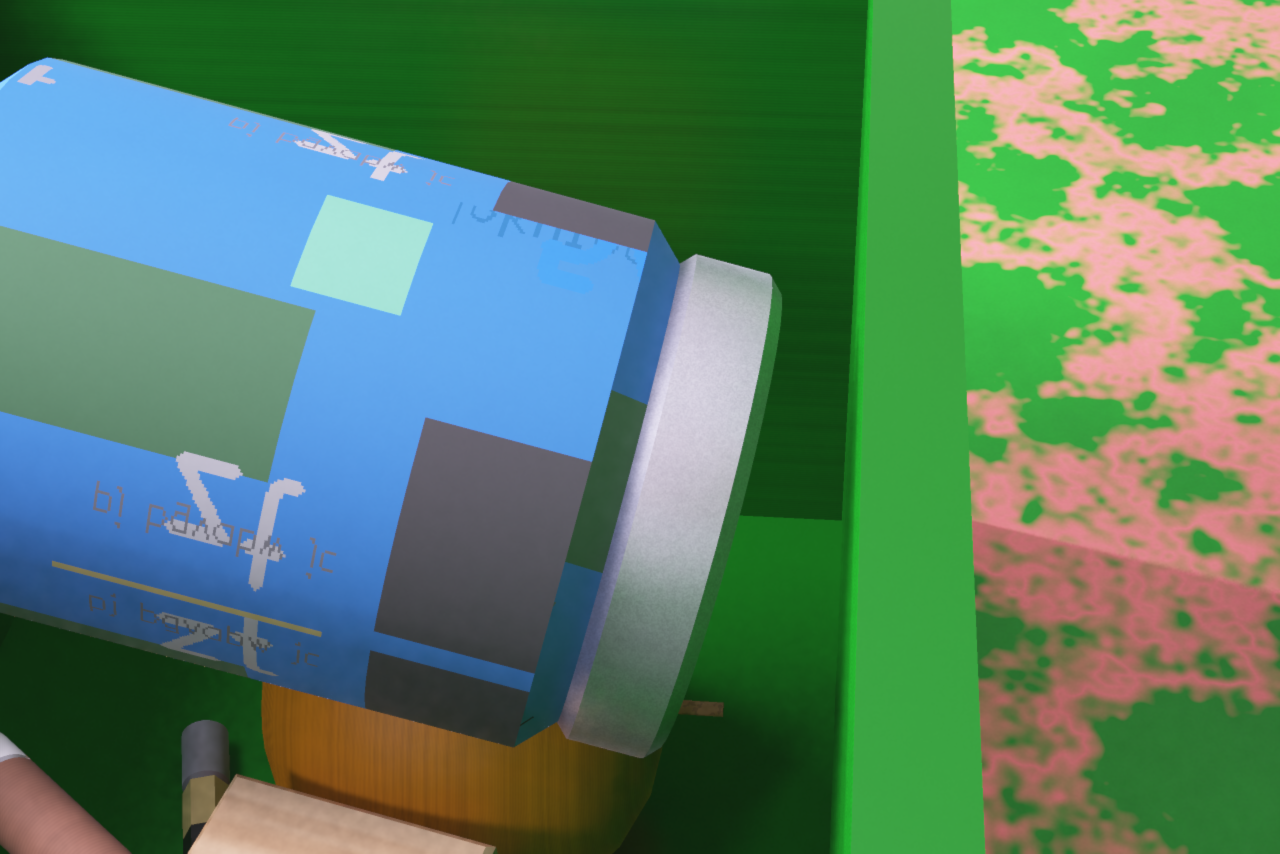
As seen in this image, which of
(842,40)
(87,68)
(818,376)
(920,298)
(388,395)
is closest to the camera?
(920,298)

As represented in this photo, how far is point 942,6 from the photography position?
0.257m

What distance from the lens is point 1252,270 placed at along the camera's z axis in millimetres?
494

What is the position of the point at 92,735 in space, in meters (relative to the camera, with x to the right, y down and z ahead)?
(-0.112, 0.063, 0.380)

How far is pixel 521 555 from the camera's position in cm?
23.3

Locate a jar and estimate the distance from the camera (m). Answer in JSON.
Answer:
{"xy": [362, 415], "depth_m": 0.231}

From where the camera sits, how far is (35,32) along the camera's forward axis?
36.1 cm

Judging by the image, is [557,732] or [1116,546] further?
[1116,546]

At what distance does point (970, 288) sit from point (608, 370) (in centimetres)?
27.4

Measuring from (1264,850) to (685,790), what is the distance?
0.110 m

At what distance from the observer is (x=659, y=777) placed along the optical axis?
1.205 ft

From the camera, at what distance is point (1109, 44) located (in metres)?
0.588

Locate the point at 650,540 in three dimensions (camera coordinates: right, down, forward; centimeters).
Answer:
(0.1, 1.4, 23.5)

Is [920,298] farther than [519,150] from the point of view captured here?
No

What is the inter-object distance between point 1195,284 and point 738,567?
163 mm

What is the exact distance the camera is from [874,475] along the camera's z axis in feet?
0.603

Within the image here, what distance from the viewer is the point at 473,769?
0.974ft

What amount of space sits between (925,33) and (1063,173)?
294mm
